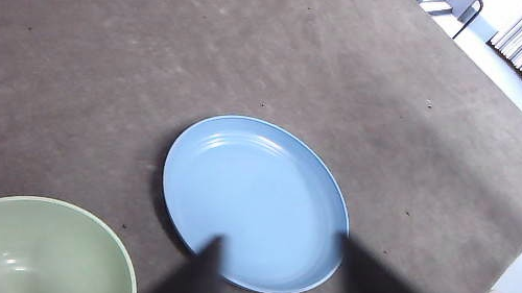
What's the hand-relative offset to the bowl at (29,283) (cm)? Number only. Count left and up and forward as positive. 18.4, -15.2, 18.0
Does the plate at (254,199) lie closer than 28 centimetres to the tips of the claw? no
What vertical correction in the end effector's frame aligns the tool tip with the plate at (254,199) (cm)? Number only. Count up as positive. -16.0
